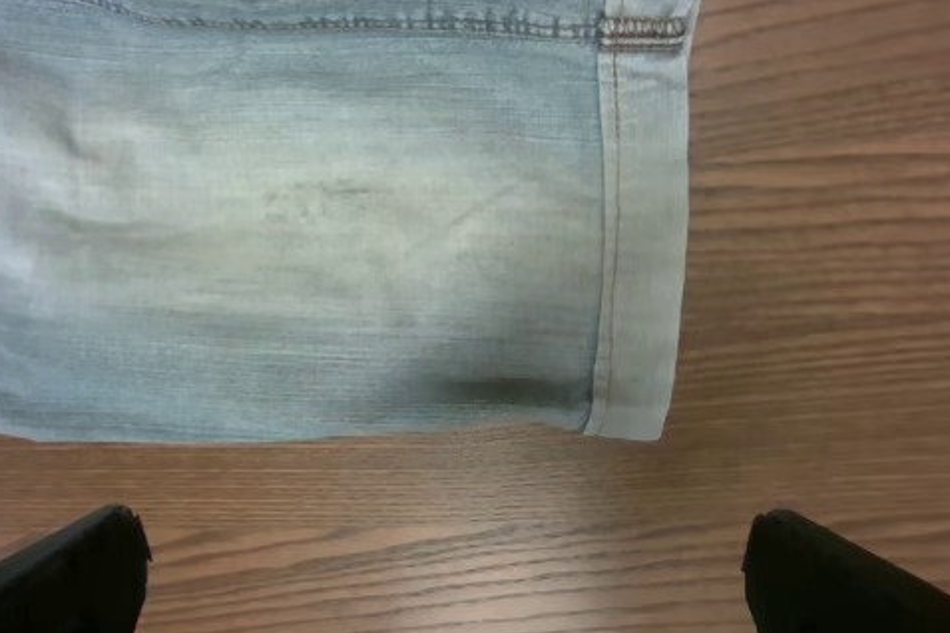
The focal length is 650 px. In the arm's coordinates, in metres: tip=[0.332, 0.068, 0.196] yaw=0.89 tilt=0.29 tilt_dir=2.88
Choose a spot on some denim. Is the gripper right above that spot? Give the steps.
Denim: at (247, 198)
Going straight down, the gripper lands at: (501, 314)
Error right in the picture ≈ -0.113 m
Error up in the picture ≈ 0.050 m
Picture right, in the arm's axes = (cos(yaw), sin(yaw)) = (cos(0.89), sin(0.89)) = (0.629, 0.777)
Picture up, in the arm's axes = (-sin(yaw), cos(yaw)) = (-0.777, 0.629)
Move = error right × picture right + error up × picture up = -0.113 × (0.629, 0.777) + 0.050 × (-0.777, 0.629) = (-0.110, -0.056) m
Goal = tip + move = (0.332, 0.068) + (-0.110, -0.056) = (0.222, 0.012) m
Length of the move = √((-0.110)² + (-0.056)²) = 0.123 m
Lined up (within 0.02 m)? 0.123 ≥ 0.02, so no
